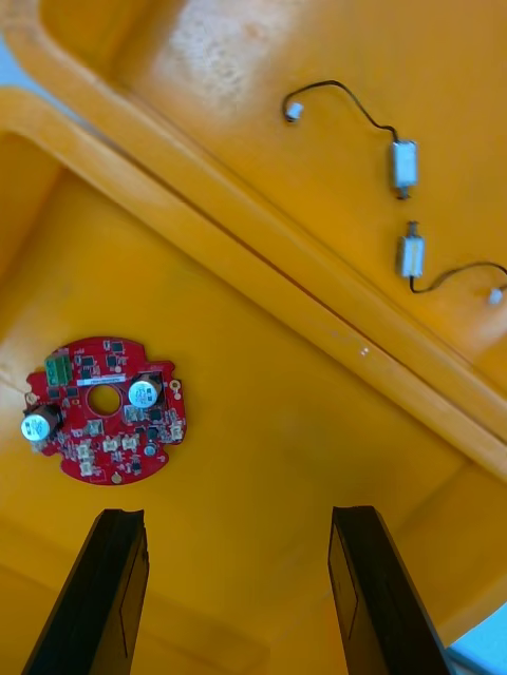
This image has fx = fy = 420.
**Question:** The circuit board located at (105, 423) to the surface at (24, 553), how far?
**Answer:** It's about 13.0 centimetres.

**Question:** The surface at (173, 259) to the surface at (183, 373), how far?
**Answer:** It's about 6.7 centimetres.

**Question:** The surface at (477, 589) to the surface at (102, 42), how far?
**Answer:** It's about 33.4 centimetres.

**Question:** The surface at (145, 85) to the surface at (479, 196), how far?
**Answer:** It's about 18.0 centimetres.

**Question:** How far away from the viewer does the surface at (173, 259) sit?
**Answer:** Depth: 22.4 centimetres.

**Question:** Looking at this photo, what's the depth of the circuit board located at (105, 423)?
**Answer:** Approximately 24.2 centimetres.

